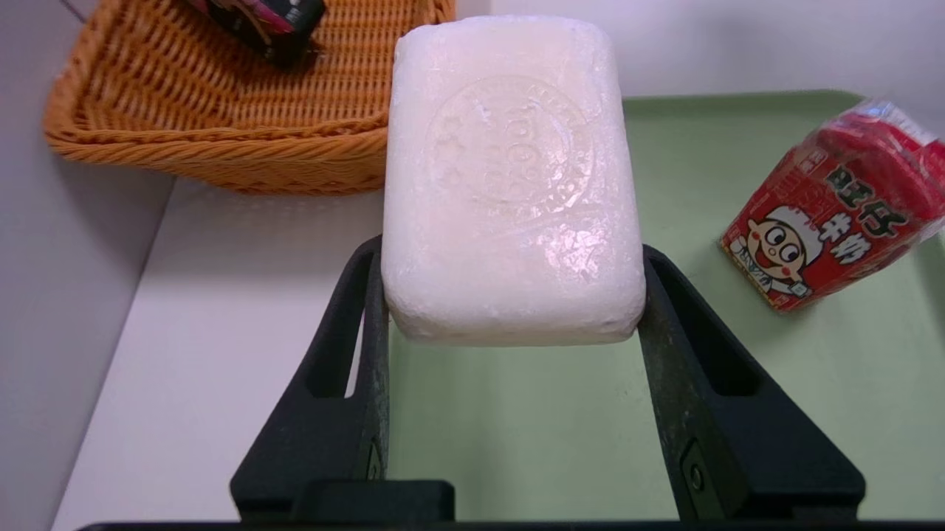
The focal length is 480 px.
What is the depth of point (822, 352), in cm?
22.1
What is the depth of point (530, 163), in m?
0.115
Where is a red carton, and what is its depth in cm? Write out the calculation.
Location: (844, 205)
Edge pixels: (797, 145), (884, 266)
Size in the image = sqrt((884 - 797)**2 + (266 - 145)**2) = 149 px
True size ~ 5.5 cm
Distance = focal length * true size / size in the image = 480 * 5.5 / 149 = 17.7 cm
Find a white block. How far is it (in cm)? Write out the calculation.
Location: (513, 255)
Edge pixels: (386, 182), (632, 179)
Size in the image = sqrt((632 - 386)**2 + (182 - 179)**2) = 246 px
True size ~ 6.0 cm
Distance = focal length * true size / size in the image = 480 * 6.0 / 246 = 11.7 cm
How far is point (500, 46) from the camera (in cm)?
12.6
